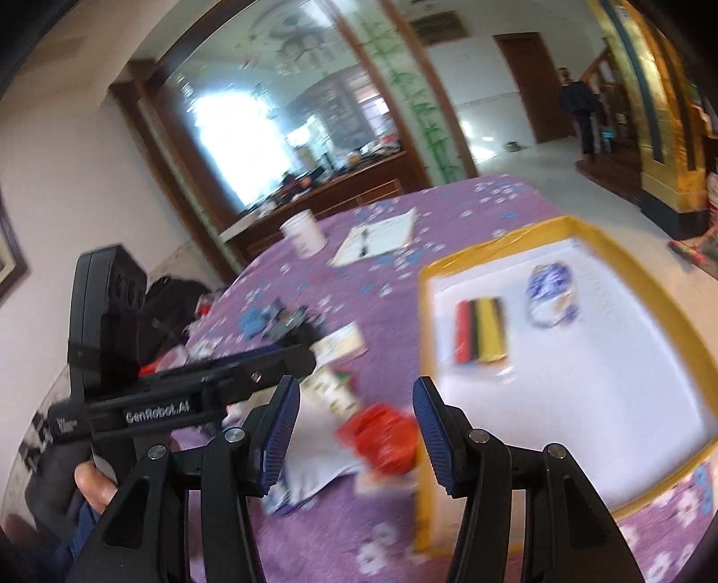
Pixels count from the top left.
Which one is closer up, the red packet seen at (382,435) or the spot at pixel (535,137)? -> The red packet seen at (382,435)
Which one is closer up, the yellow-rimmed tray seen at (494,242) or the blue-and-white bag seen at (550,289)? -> The blue-and-white bag
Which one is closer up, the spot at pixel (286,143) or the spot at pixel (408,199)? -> The spot at pixel (408,199)
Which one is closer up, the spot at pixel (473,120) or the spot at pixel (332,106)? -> The spot at pixel (332,106)
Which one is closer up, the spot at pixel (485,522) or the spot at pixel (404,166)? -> The spot at pixel (485,522)
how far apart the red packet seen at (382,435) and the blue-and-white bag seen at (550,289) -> 20.5cm
